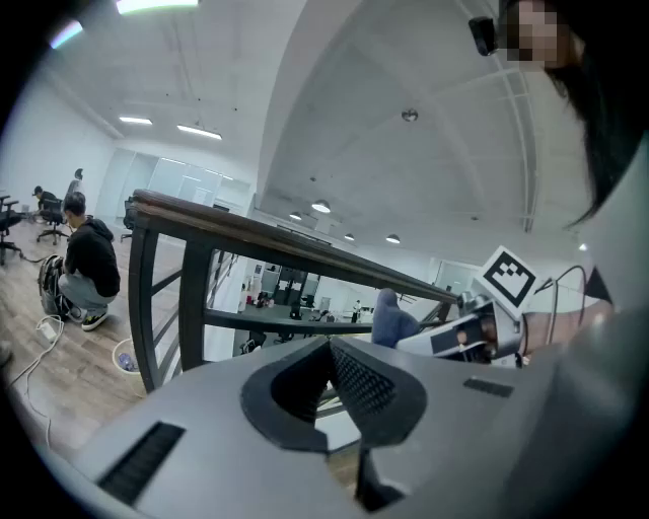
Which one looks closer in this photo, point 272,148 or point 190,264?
point 190,264

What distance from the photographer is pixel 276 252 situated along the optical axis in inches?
14.78

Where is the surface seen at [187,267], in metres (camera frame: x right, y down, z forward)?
(-0.319, 0.017, 0.280)

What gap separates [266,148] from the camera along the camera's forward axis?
188.4 cm

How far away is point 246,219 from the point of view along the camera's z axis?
0.331m

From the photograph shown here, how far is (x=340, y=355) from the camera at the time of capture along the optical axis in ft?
0.295

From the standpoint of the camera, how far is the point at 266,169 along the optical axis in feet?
8.559

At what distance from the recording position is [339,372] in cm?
9.0

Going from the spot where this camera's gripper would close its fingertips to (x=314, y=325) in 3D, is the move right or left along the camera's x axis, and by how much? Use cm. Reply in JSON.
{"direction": "left", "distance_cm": 4.6}

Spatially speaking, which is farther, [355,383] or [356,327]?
[356,327]

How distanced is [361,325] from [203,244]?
0.587 metres

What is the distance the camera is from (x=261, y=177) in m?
3.051

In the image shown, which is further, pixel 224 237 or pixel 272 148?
pixel 272 148

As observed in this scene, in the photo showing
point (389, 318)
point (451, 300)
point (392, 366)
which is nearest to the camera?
point (392, 366)

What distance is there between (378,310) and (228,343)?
4.814 ft

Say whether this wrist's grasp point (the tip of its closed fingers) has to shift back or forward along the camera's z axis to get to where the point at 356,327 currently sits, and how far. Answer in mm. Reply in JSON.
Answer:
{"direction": "forward", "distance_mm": 446}

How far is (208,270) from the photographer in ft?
1.021

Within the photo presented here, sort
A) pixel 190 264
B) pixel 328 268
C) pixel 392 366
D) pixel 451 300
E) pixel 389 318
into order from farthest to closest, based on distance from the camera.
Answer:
pixel 451 300 > pixel 328 268 > pixel 190 264 > pixel 389 318 > pixel 392 366

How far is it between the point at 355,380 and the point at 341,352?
0.064 ft

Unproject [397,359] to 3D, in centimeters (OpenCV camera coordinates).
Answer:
(3.8, 5.4, 7.0)

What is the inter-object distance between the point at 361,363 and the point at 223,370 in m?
0.071

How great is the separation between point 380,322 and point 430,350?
2.32 inches

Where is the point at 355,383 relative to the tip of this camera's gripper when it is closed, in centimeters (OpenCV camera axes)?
(0.9, 2.0, -3.5)

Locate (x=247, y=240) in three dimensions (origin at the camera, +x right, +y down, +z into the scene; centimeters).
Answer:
(-18.4, -4.4, 33.5)

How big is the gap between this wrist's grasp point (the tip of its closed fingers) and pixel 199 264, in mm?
354

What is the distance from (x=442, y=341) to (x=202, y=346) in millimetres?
528

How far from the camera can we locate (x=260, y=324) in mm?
393
